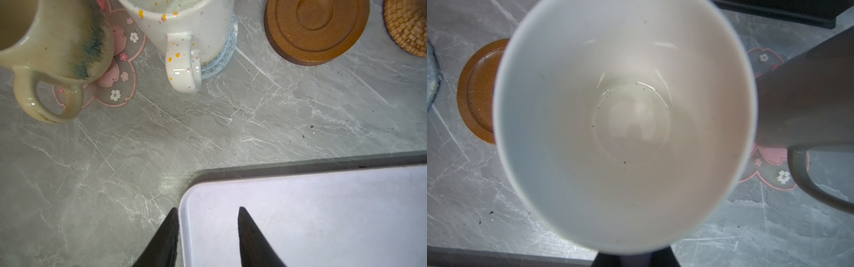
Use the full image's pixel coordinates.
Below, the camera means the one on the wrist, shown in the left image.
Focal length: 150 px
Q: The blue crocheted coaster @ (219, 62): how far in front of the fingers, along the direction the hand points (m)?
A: ~0.137 m.
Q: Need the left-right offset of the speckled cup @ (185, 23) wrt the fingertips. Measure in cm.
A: Left: 1.3 cm.
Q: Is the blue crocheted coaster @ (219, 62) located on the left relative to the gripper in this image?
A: No.
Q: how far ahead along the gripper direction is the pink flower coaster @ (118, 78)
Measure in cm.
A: ~14.7 cm.
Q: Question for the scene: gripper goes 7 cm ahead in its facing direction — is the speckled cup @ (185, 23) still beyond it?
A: No.
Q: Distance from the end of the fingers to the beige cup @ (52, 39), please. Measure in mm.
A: ~173 mm.
